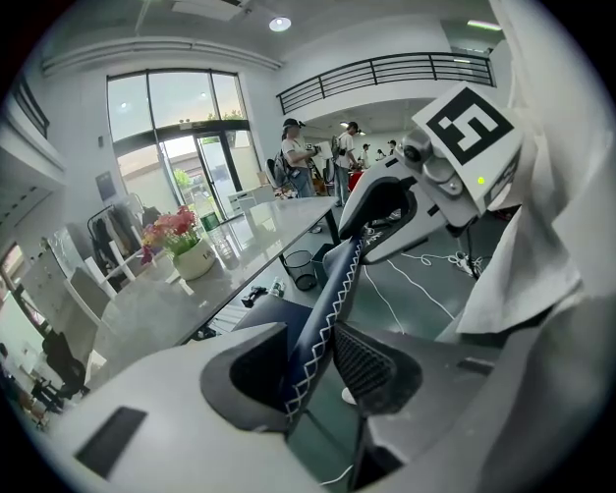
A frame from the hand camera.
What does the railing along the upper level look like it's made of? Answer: It looks like dark painted metal.
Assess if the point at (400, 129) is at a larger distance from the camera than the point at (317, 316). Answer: yes
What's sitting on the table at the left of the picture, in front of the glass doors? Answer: It's a white pot or vase holding pink and red flowers.
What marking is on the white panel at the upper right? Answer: It has a black-and-white square fiducial marker, like an ArUco tag.
